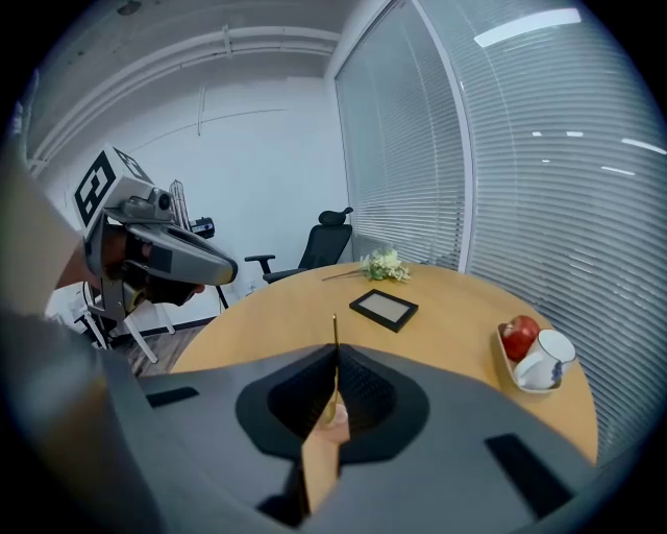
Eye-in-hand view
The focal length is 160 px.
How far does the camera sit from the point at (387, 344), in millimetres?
294
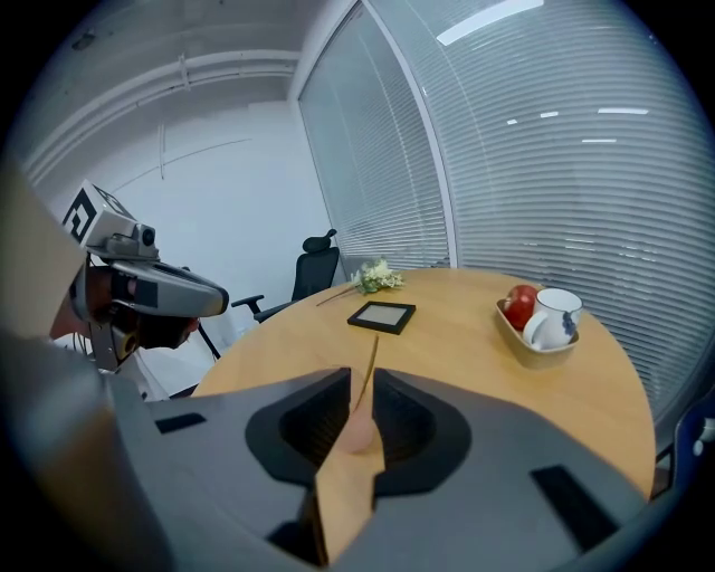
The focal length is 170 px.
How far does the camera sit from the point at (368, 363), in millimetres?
297
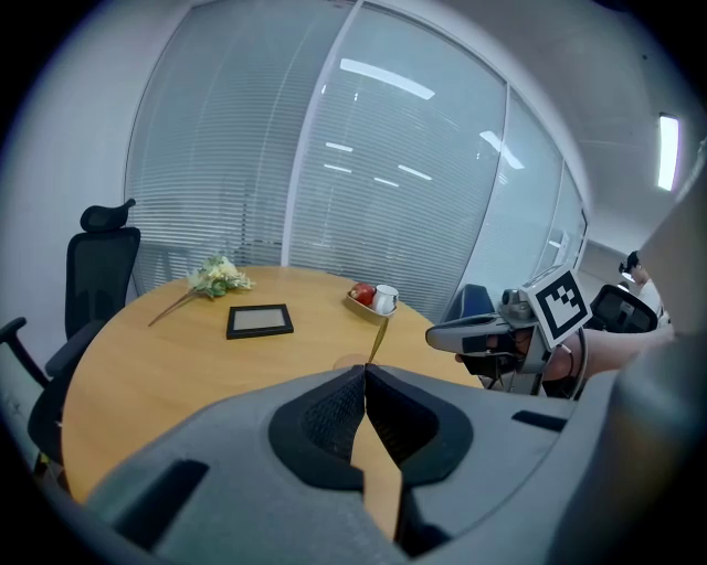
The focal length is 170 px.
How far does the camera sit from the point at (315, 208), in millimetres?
697
